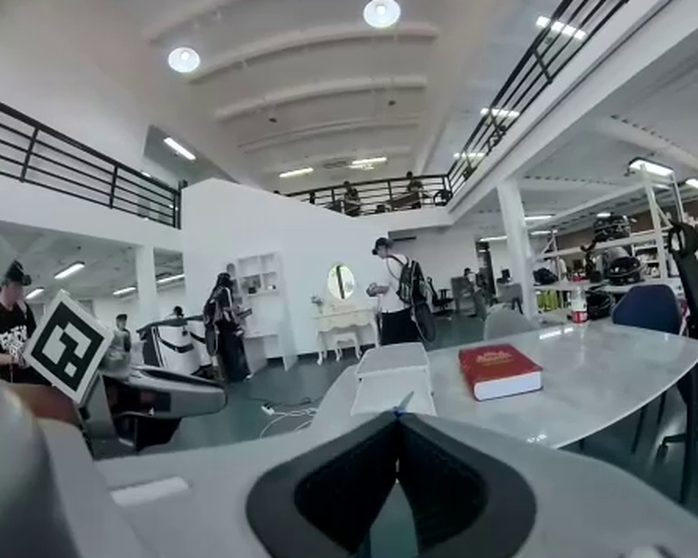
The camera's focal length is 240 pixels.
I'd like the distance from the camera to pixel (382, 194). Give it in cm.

562.2 cm

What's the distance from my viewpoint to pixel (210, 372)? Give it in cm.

351.1 cm

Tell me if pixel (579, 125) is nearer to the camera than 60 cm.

no

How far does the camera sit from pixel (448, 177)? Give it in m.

5.062 m

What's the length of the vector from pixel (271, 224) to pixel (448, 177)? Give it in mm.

4020 mm

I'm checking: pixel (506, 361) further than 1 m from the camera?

no

